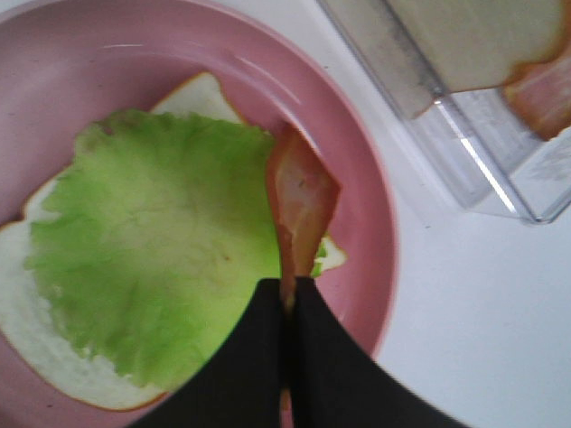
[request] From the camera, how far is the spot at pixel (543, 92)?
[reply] It's 265 mm away.
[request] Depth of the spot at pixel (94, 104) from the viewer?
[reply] Its depth is about 197 mm.
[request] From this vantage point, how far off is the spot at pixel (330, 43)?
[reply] It's about 236 mm away.
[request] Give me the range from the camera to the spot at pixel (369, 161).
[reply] The depth is 212 mm.
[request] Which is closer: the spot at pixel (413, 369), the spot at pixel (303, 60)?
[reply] The spot at pixel (303, 60) is closest.
